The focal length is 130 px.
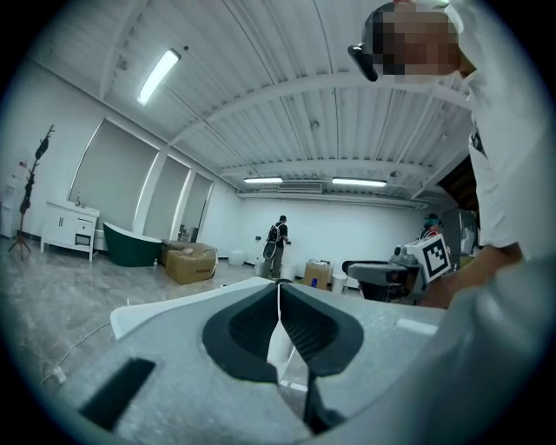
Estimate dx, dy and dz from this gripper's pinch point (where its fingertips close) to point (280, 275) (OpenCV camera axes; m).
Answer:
(0.041, 1.549, 3.434)

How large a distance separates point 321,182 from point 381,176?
156.6cm

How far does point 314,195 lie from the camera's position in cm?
387.0

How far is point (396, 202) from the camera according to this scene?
2.955 m

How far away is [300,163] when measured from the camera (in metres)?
2.903

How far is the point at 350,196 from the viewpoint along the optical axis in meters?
3.472

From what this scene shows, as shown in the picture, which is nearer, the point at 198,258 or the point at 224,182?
the point at 198,258

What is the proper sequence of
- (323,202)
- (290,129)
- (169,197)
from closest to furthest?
(290,129), (169,197), (323,202)

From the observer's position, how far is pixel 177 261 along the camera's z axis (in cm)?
195.7

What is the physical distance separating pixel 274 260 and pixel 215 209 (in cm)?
264.6

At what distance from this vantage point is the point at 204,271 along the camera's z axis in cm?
232.9

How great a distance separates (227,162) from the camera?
3522mm

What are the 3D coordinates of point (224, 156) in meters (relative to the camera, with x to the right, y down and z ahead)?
(-1.443, -1.706, 3.174)

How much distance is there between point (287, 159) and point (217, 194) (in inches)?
107.83

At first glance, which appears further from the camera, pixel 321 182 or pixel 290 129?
pixel 321 182

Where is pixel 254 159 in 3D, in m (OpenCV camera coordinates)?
(-0.629, -1.558, 3.193)

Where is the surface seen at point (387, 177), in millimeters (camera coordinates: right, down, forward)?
(2287, -876, 2207)

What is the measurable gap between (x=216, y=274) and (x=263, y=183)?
3.207 metres

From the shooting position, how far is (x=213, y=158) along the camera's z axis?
333.7 cm

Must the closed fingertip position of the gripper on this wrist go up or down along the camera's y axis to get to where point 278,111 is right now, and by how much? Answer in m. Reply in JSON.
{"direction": "up", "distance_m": 1.759}

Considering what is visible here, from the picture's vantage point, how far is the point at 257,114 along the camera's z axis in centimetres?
182.7

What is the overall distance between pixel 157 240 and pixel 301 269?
158.01 inches

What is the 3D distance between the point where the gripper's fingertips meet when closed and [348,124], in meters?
2.477

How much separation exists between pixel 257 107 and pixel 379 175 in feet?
9.981

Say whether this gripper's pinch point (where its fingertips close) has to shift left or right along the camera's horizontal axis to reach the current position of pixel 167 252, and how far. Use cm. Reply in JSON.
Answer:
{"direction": "left", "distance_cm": 241.9}

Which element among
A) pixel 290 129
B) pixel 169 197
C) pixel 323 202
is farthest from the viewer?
pixel 323 202

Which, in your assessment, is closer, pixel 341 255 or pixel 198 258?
pixel 198 258
